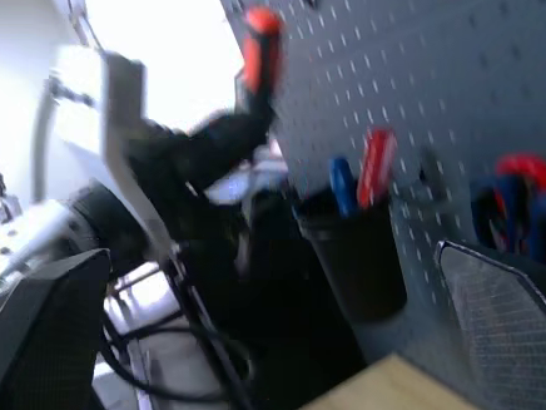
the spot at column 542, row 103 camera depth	287 millimeters
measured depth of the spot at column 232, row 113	294 millimeters
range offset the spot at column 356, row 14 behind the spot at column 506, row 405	312 millimeters
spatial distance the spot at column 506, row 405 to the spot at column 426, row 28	300 millimeters
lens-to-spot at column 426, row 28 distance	338 millimeters
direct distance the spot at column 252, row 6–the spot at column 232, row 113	311 millimeters
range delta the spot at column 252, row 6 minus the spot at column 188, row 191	292 millimeters
